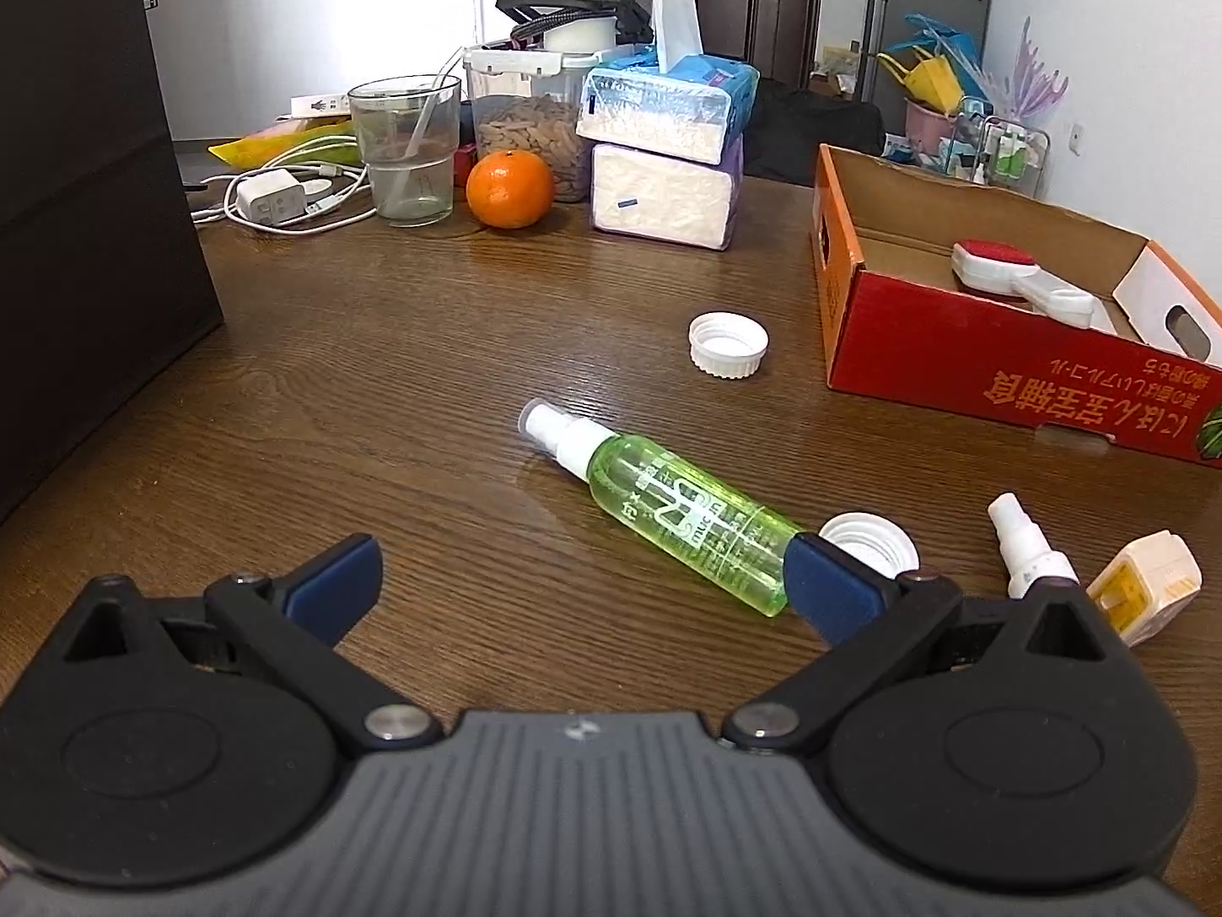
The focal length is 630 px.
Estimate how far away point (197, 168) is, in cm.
295.9
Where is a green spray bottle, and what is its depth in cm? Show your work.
Pixel: (655, 492)
Edges: (638, 533), (683, 459)
Size in the image = sqrt((683 - 638)^2 + (533 - 459)^2) = 87 px
True size ≈ 3.1 cm
Depth = focal length * true size / size in the image = 630 * 3.1 / 87 = 22.4 cm
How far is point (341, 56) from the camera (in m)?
2.69
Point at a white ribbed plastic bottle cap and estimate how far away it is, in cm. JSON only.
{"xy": [730, 343], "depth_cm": 32.3}
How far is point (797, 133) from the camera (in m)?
1.55
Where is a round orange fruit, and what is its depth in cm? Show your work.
Pixel: (510, 187)
Edges: (465, 189), (553, 189)
Size in the image = 553 - 465 = 88 px
True size ≈ 6.3 cm
Depth = focal length * true size / size in the image = 630 * 6.3 / 88 = 45.1 cm
